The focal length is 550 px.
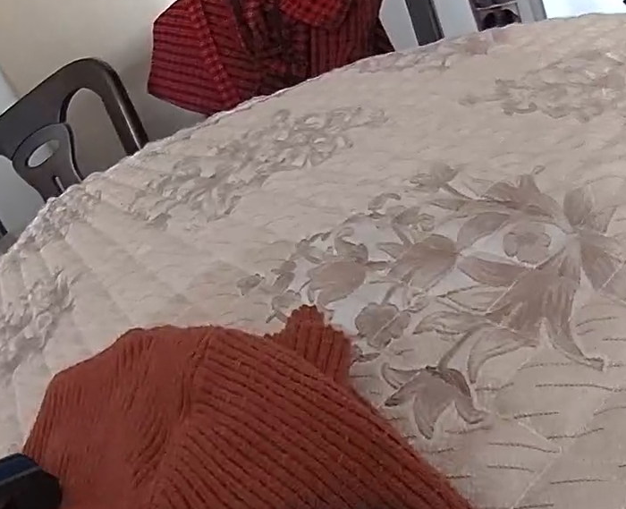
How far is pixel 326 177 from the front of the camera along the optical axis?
343 mm

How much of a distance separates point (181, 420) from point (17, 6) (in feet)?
4.364

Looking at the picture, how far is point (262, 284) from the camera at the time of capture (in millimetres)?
269

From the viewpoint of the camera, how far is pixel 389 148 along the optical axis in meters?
0.340

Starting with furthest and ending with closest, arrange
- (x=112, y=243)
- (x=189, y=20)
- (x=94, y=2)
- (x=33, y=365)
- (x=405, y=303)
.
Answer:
(x=94, y=2) → (x=189, y=20) → (x=112, y=243) → (x=33, y=365) → (x=405, y=303)

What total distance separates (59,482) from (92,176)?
2.050 feet

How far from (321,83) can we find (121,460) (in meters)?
0.465

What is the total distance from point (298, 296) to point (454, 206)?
0.274 ft

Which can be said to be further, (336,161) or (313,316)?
(336,161)

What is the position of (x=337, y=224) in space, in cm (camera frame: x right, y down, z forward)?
(1.2, -1.6, 28.6)

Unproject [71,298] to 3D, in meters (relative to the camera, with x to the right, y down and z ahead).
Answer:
(-0.183, 0.025, 0.391)

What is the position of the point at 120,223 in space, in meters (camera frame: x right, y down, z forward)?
(-0.170, -0.034, 0.473)

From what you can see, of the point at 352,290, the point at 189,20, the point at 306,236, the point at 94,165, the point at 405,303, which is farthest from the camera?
the point at 94,165

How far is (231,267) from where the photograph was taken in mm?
299

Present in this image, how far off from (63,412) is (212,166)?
0.979ft

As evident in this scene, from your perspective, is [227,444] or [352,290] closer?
[227,444]

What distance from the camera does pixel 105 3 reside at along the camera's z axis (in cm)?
106.7

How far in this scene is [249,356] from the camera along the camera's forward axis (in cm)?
16.3

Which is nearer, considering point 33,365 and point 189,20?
point 33,365

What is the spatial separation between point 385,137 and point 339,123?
0.073 metres

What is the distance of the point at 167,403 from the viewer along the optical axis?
167 mm

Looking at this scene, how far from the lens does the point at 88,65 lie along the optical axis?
82.2 cm

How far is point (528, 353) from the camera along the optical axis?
162mm
